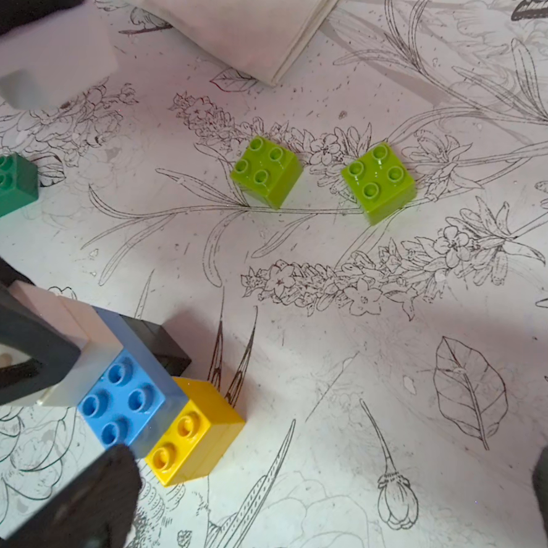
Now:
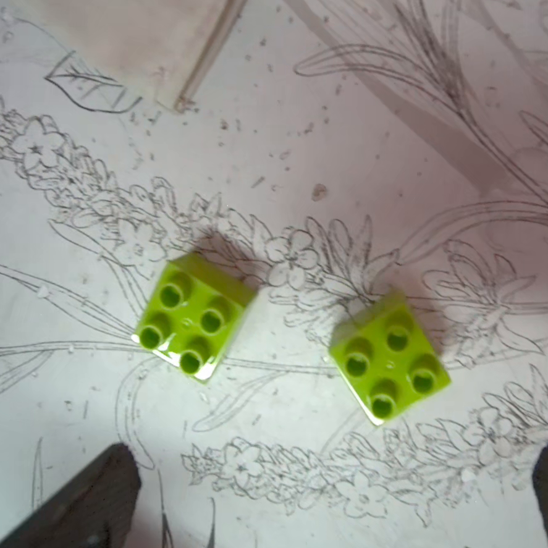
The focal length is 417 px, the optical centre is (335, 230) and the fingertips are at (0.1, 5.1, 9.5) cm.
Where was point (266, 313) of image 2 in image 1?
[307, 180]
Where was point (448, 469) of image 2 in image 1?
[425, 273]
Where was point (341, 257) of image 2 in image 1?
[353, 145]
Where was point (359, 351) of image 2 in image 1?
[357, 167]
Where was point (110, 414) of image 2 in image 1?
[201, 250]
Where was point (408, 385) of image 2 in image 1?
[387, 179]
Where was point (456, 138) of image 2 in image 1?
[418, 82]
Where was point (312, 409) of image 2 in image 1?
[331, 237]
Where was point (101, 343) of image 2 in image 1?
[206, 206]
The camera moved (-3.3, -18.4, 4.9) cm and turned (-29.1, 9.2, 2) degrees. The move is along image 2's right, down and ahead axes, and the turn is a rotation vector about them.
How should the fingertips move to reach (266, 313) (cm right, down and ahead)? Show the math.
In image 1: (307, 180)
Lens distortion: small
Without the rotation = (307, 180) rotated by (29.1, -9.2, -2) degrees = (216, -75)
Shift in y = -75 - 313 = -388 px
Pixels from centre = -75 - 230 = -305 px
Depth = (focal length × move down - pixels from centre × move ahead) / shift = (417 × (-18.4) - (-305) × 4.9) / (-388) = (-7672.8 - (-1494.5)) / (-388) = -6178.3 / (-388) = 15.9 cm
Right of the camera ≈ -2.6 cm
Down from the camera ≈ 3.0 cm
Offset = (right, down, depth) - fingertips = (-2.6, 3.0, 15.9) - (0.1, 5.1, 9.5) = (-2.7, -2.1, 6.4) cm
Between the fingers? no
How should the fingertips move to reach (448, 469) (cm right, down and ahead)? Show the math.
In image 1: (425, 273)
Lens distortion: small
Without the rotation = (425, 273) rotated by (29.1, -9.2, -2) degrees = (357, 50)
Shift in y = 50 - 469 = -419 px
Pixels from centre = 50 - 230 = -180 px
Depth = (focal length × move down - pixels from centre × move ahead) / shift = (417 × (-18.4) - (-180) × 4.9) / (-419) = (-7672.8 - (-882)) / (-419) = -6790.8 / (-419) = 16.2 cm
Right of the camera ≈ 4.4 cm
Down from the camera ≈ 8.7 cm
Offset = (right, down, depth) - fingertips = (4.4, 8.7, 16.2) - (0.1, 5.1, 9.5) = (4.3, 3.6, 6.7) cm
Between the fingers? no
